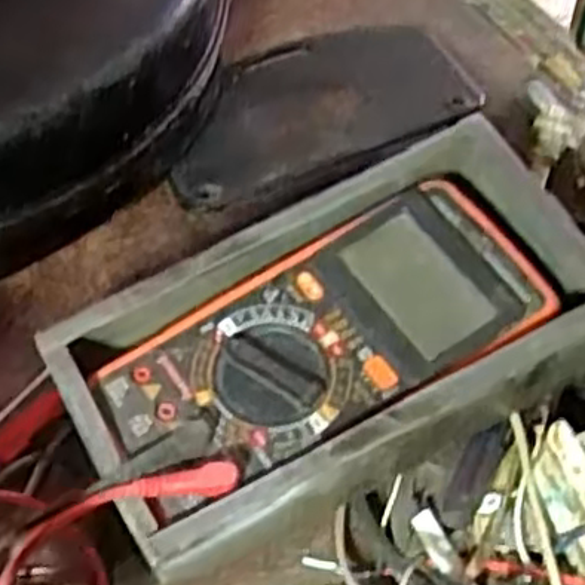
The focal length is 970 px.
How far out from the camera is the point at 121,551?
0.371m

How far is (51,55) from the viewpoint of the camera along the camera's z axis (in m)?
0.411

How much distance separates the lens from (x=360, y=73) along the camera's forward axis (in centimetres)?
53.7

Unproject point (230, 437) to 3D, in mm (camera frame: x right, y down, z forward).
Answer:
(-23, 55, 361)

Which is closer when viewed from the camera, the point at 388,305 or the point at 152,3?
the point at 388,305

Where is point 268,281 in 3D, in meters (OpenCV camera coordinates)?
(-0.010, -0.004, 0.400)

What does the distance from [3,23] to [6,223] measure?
8.7 centimetres

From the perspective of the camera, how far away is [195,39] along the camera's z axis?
454mm

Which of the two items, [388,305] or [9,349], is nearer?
[388,305]

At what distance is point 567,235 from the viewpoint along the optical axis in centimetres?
40.8

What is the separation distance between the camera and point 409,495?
39.1cm

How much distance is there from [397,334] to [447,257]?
0.041 metres

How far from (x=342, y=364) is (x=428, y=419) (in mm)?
44

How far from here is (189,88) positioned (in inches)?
18.18

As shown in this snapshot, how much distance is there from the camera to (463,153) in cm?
43.1

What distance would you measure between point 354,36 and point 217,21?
10.2 cm

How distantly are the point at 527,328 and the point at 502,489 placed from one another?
0.223ft

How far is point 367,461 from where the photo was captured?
1.145ft

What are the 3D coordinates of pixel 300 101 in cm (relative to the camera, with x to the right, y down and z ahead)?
(0.4, -9.8, 52.5)

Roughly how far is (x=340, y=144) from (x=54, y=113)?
15.8 centimetres
